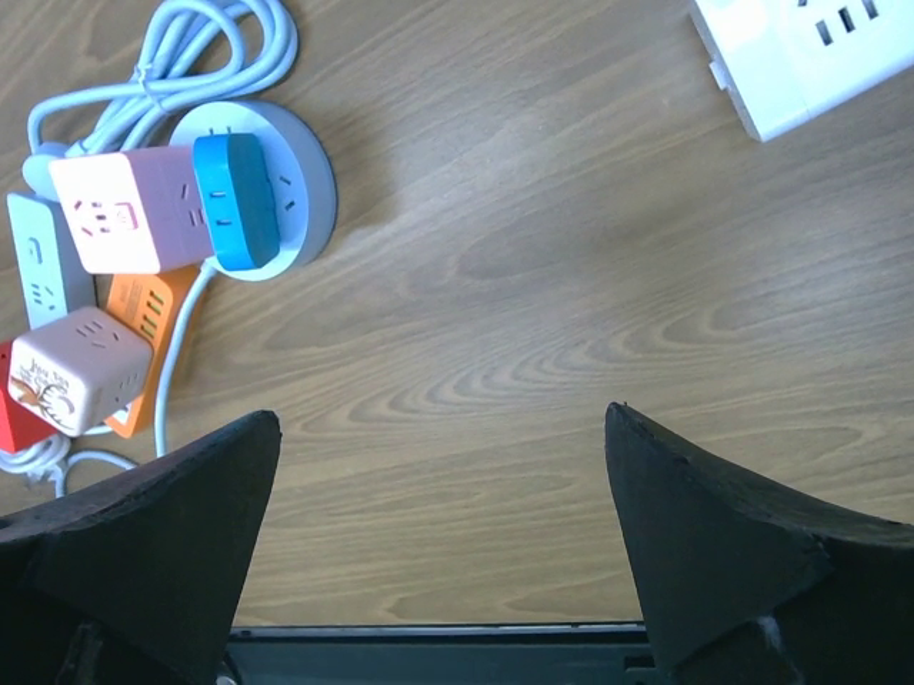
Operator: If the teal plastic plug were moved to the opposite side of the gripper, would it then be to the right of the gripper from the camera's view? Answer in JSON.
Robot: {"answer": "yes"}
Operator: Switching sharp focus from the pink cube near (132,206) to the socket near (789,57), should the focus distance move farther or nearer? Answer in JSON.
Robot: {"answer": "nearer"}
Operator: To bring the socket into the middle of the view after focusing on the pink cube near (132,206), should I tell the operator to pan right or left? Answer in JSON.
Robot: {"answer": "right"}
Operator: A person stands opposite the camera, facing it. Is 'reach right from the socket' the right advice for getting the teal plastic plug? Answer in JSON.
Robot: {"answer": "yes"}
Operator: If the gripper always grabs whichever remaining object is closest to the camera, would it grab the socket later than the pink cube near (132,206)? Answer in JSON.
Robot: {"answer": "no"}
